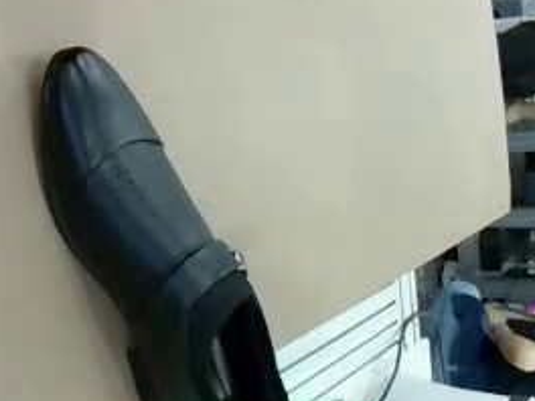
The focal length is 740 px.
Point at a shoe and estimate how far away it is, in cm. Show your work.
Position in the image: (205, 371)
Opposite edges: (95, 279), (205, 226)
Apparent span = √((205 − 95)² + (279 − 226)²) = 122 px
Real span ≈ 7.4 cm
Distance = focal length × real span / apparent span = 740 × 7.4 / 122 = 44.9 cm
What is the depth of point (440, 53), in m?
0.801
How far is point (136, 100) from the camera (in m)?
0.488
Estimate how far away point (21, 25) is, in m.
0.419
